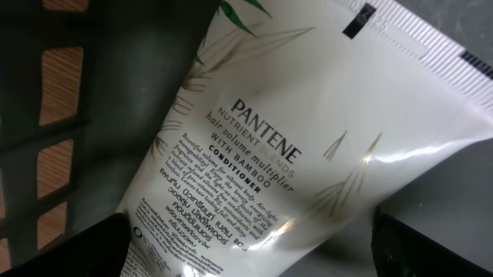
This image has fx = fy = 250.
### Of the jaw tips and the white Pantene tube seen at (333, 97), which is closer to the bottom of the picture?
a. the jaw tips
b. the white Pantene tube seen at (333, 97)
a

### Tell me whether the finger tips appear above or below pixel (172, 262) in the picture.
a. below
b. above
b

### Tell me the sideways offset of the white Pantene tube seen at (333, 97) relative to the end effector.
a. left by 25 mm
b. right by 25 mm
b

